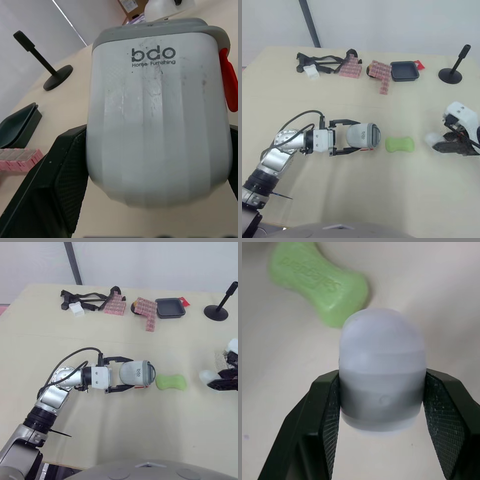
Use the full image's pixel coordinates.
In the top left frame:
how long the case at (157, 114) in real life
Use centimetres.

8.2

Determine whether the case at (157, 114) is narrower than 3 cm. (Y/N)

N

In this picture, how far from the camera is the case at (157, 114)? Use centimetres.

7.4

